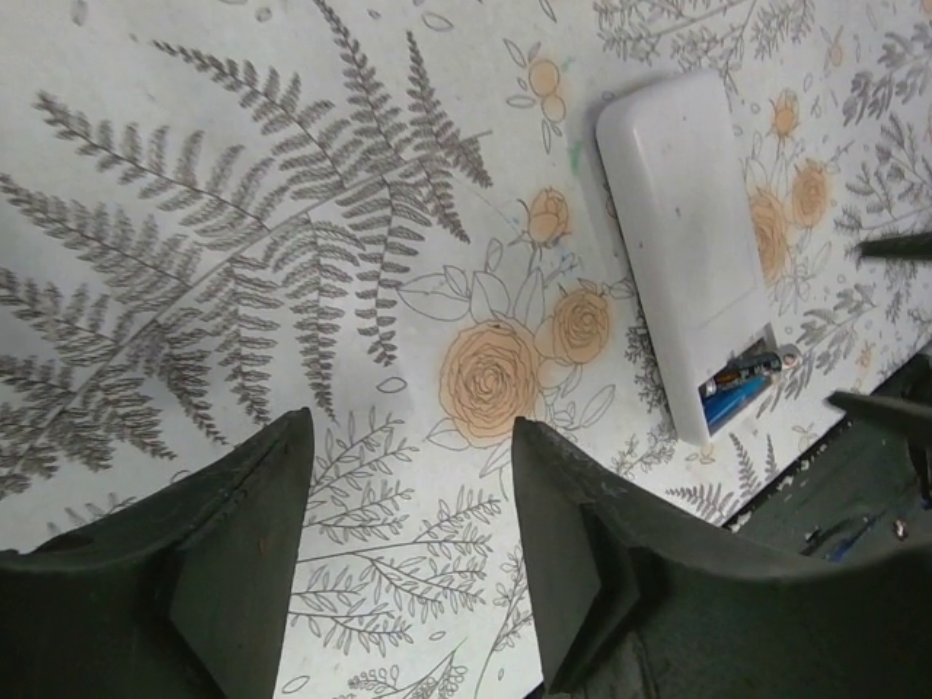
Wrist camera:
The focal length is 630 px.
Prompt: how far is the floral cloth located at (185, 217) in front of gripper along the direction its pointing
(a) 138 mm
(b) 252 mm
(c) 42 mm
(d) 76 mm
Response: (c) 42 mm

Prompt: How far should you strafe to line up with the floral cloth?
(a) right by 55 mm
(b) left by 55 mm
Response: (b) left by 55 mm

